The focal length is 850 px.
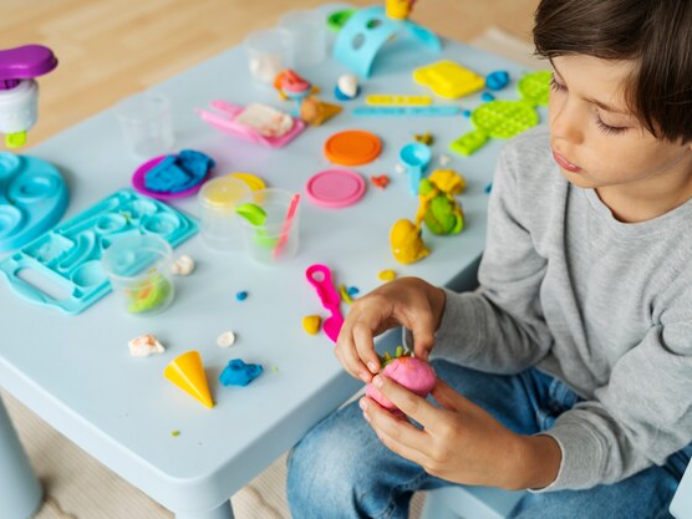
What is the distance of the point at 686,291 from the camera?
2.48ft

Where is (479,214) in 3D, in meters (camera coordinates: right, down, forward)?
(0.15, -0.05, 0.97)

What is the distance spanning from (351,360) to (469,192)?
12.7 inches

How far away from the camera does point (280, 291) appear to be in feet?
2.83

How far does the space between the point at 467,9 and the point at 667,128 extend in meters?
1.90

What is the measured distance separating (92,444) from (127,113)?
447 millimetres

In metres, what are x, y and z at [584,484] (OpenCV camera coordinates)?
(0.23, 0.21, 0.80)

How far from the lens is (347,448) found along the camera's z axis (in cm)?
85

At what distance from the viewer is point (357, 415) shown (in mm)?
879

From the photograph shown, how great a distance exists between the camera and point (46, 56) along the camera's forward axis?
2.89ft

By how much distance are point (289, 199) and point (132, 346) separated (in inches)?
10.2

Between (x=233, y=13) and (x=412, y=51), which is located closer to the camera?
(x=412, y=51)

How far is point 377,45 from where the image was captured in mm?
1170

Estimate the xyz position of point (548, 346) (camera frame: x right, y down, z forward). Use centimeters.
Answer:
(23, 10, 94)

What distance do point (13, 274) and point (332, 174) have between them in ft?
1.22

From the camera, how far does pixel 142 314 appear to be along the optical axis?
83 centimetres

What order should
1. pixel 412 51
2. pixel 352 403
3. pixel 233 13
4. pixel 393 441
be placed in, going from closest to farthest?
pixel 393 441
pixel 352 403
pixel 412 51
pixel 233 13

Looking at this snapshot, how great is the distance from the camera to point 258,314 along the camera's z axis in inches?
32.9

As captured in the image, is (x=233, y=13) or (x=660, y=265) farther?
(x=233, y=13)

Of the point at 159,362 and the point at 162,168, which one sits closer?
the point at 159,362

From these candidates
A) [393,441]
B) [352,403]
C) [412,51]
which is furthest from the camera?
[412,51]

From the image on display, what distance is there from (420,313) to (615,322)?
0.21 meters

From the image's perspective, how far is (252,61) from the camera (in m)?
1.17
